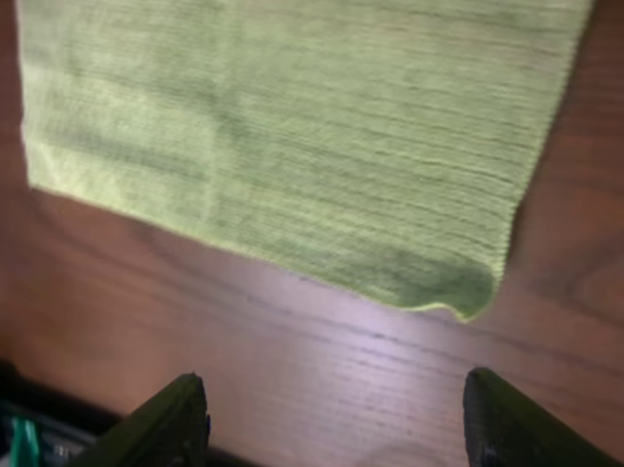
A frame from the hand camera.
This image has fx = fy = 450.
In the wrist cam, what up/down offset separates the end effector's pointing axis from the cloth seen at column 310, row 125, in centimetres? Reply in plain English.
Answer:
That's 3.0 centimetres up, gripper frame.
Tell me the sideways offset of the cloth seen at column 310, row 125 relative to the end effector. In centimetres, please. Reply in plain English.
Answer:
Probably 0.9 centimetres left.
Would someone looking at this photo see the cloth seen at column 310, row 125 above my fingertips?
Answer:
Yes.
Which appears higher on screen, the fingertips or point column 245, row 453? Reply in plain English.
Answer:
In the photo, the fingertips appear higher than point column 245, row 453.
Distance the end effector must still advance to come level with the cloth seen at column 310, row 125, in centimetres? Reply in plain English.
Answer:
About 15.5 centimetres along the axis.
